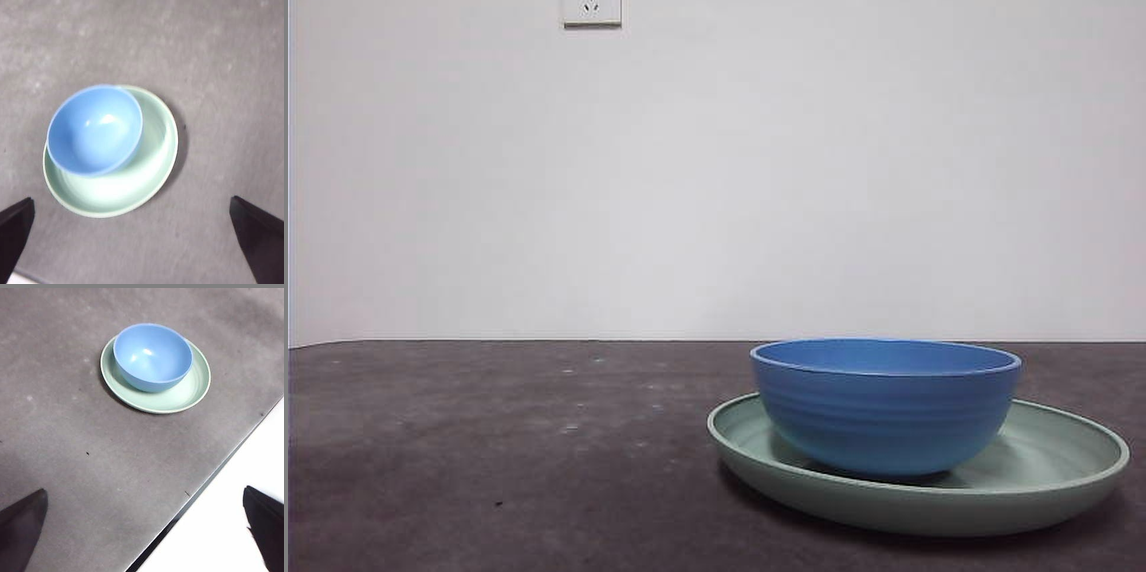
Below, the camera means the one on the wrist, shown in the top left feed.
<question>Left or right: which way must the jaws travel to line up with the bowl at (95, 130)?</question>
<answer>Left</answer>
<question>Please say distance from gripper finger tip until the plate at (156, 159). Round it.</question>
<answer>About 25 centimeters</answer>
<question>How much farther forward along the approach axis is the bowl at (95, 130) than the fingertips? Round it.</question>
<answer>About 29 centimeters</answer>
